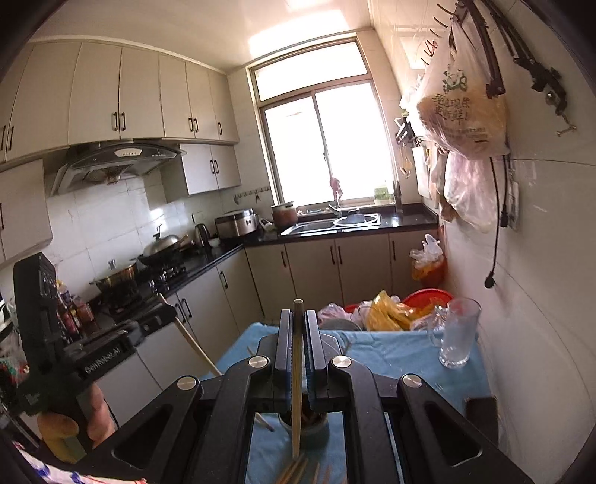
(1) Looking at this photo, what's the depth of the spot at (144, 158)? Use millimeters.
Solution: 1040mm
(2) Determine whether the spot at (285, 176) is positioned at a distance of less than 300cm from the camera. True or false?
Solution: true
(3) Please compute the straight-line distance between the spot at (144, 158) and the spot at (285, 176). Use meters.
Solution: 1.400m
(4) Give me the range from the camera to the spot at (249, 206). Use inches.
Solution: 89.9in
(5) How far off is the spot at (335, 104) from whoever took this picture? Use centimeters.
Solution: 172.9cm
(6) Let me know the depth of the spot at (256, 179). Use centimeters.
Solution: 215.8cm
